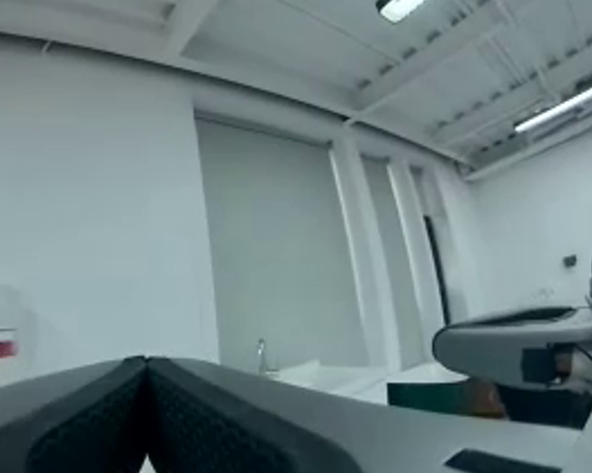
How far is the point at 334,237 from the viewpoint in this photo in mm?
3070

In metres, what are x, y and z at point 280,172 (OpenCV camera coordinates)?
(-0.113, -0.511, 2.781)

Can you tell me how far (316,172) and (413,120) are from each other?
1730mm

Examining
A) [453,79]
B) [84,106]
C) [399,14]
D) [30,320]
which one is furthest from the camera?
[453,79]

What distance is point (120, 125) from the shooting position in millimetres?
1643

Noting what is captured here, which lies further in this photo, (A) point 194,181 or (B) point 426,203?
(B) point 426,203

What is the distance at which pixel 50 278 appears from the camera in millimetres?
1222

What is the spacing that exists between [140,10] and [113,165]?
3.244 feet

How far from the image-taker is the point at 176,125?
1.93 meters

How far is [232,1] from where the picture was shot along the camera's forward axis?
69.90 inches

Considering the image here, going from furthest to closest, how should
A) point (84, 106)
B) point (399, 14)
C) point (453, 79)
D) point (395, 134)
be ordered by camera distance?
point (395, 134) → point (453, 79) → point (399, 14) → point (84, 106)

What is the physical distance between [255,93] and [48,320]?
215.7cm

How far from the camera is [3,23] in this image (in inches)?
43.16

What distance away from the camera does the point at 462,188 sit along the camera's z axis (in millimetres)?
5401

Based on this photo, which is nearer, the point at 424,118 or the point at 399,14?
the point at 399,14

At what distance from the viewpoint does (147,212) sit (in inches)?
65.06

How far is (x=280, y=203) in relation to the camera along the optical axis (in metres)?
2.68

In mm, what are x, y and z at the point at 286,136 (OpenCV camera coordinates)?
(-49, -863, 2978)

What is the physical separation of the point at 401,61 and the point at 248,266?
2.17 m

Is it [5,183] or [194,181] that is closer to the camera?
[5,183]

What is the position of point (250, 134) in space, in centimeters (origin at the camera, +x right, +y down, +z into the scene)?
(-32.5, -81.1, 266.2)

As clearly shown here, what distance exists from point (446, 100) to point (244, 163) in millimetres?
2583

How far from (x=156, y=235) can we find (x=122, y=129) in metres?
0.64
